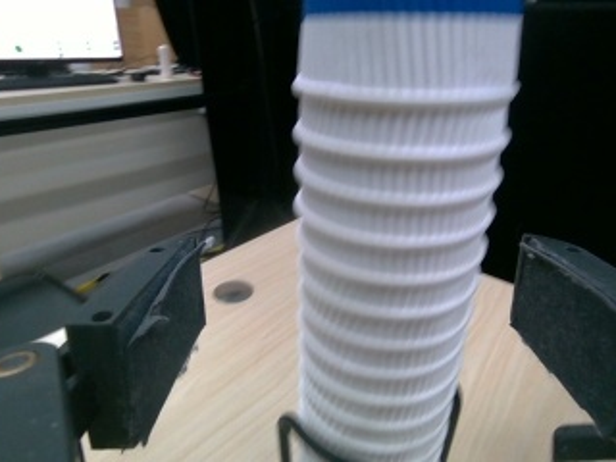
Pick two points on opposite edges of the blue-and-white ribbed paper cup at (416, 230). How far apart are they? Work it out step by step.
Actual span ≈ 6.6 cm
Edges: (299, 230), (484, 230)
Span in pixels = 484 − 299 = 185 px
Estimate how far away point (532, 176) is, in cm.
112.4
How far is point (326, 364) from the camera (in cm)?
17.8
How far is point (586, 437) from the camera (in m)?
0.250
